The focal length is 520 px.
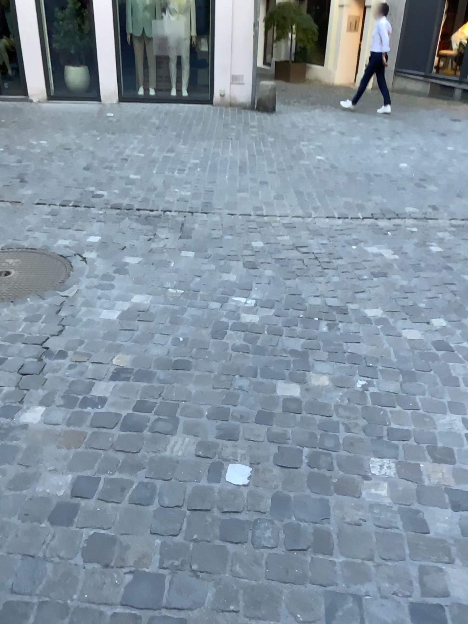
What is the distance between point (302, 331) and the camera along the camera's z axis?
2594 mm

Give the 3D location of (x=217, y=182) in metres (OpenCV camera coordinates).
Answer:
(-0.15, -1.17, 4.99)

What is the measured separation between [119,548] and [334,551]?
607 mm

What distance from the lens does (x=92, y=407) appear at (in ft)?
6.61

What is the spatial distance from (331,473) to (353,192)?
352 cm

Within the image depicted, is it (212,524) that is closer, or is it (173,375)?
(212,524)

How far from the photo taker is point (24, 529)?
1.52 metres

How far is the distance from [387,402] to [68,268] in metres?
2.05

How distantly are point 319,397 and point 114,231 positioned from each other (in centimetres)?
222

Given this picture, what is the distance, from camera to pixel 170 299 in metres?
2.84

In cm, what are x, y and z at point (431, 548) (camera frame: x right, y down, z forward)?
(57, 70, 150)

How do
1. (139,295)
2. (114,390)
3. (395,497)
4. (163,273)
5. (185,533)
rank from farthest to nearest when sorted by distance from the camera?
1. (163,273)
2. (139,295)
3. (114,390)
4. (395,497)
5. (185,533)

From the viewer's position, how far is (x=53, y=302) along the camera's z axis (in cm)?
277

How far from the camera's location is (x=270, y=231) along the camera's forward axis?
3875 millimetres

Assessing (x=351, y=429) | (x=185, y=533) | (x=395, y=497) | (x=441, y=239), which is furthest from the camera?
(x=441, y=239)

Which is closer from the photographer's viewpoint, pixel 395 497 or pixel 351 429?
pixel 395 497

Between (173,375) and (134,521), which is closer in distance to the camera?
(134,521)

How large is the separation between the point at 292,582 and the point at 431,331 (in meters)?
1.63

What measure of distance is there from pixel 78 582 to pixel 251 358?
1.21 meters

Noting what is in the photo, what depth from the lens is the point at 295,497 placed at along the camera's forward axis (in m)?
1.65

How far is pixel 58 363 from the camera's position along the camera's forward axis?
2.27 metres

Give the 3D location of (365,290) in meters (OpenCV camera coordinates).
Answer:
(0.77, -0.09, 3.04)

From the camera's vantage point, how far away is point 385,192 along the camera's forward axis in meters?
4.80
